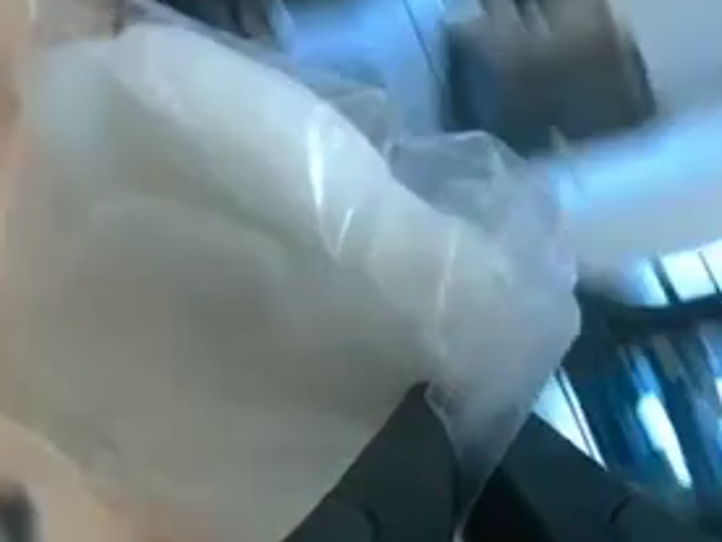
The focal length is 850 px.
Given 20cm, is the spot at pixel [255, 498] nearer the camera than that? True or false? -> true
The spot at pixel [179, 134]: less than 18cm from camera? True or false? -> true
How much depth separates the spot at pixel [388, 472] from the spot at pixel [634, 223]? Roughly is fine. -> approx. 376cm
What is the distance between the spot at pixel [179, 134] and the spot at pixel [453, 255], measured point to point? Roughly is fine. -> approx. 4cm
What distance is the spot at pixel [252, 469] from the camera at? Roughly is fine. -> approx. 11cm
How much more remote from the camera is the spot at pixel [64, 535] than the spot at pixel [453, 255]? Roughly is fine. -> approx. 28cm
